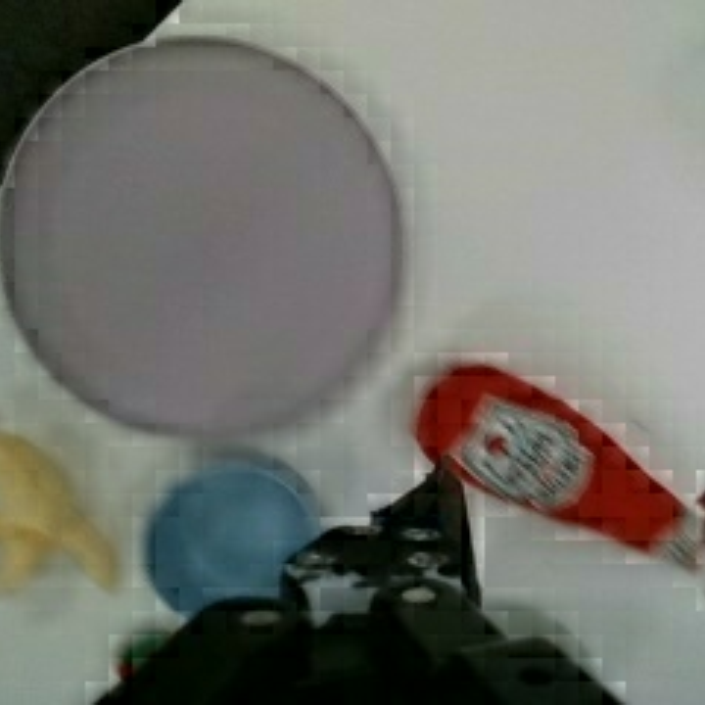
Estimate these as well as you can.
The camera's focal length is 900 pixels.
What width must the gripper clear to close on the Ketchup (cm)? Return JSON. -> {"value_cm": 6.6}
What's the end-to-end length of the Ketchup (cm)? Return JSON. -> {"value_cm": 18.8}
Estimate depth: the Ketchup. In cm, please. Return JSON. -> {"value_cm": 56.1}
